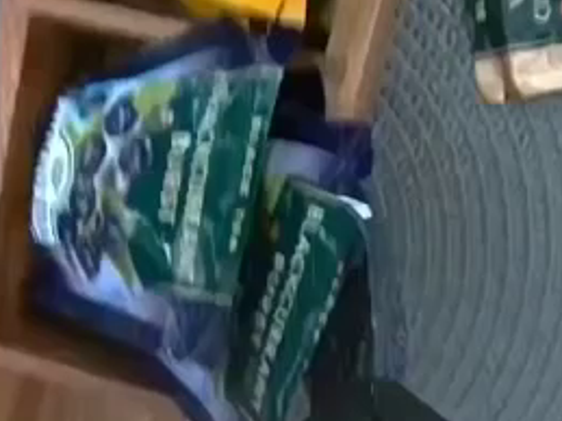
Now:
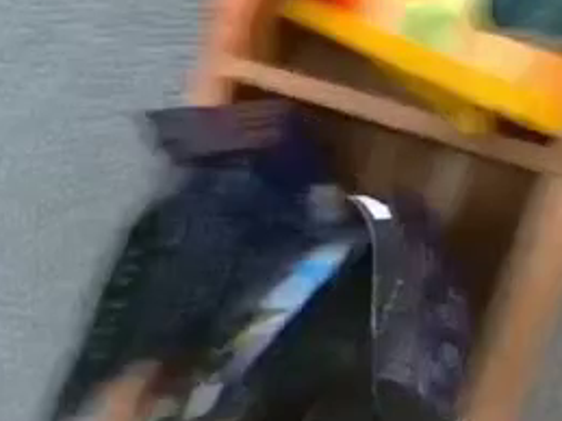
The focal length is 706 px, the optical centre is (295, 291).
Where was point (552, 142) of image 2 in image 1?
[317, 45]
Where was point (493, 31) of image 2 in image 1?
out of view
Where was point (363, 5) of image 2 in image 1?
out of view
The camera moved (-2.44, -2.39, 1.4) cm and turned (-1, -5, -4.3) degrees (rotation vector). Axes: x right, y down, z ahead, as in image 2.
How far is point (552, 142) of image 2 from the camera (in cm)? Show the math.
In image 1: (317, 45)
Lens distortion: small
Corrected for the turn = (317, 45) rotated by (1, 5, 4.3) degrees = (398, 34)
Parallax in x = 398 - 552 = -154 px
Pixels from centre = 398 - 295 = 103 px
Depth = (focal length · move right - pixels from centre · move ahead) / parallax = (706 · (-2.44) - 103 · 1.4) / (-154) = (-1722.64 - 144.2) / (-154) = -1866.84 / (-154) = 12.1 cm
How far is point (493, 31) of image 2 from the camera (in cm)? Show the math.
In image 1: out of view, so can't triangulate
Estimated depth ≈ 11.2 cm
